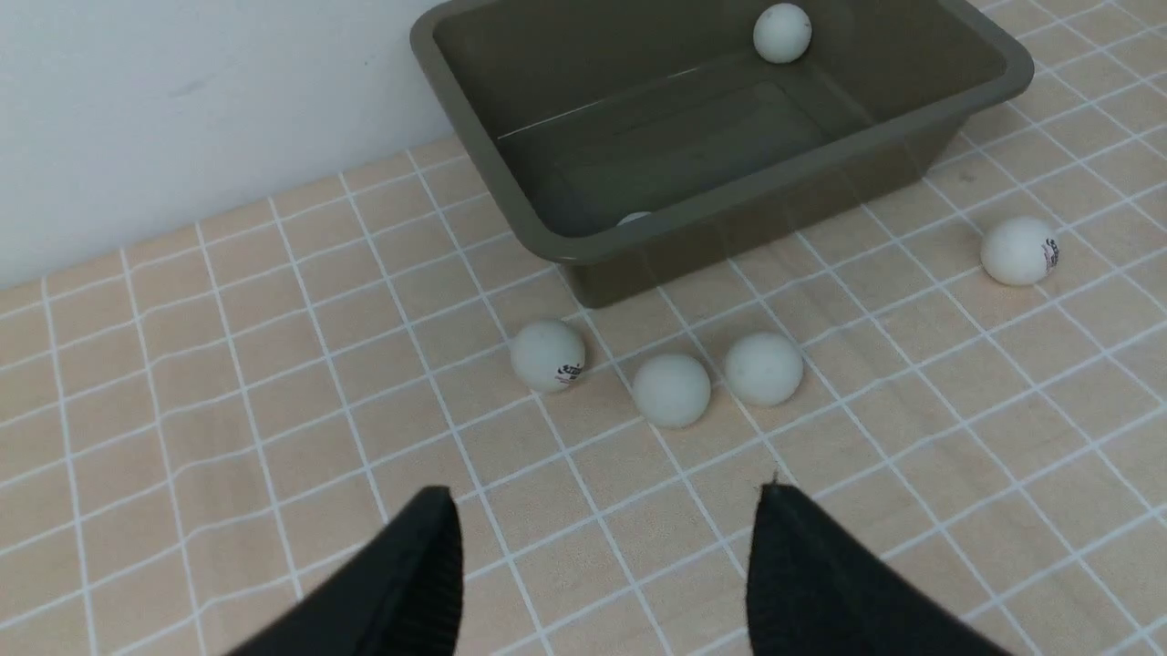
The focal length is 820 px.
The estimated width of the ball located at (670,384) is 0.039 meters.
